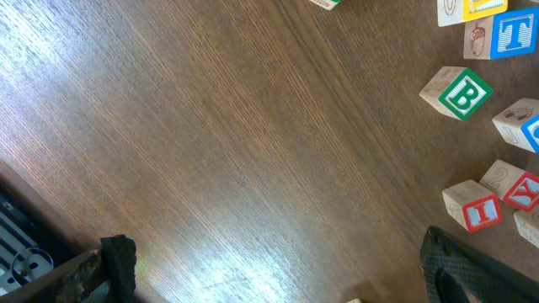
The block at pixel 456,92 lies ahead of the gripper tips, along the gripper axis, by 13.9 cm.
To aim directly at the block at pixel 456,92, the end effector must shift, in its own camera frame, up.
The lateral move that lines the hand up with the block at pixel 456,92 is 14.4 cm to the right.
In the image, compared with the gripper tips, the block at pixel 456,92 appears higher.
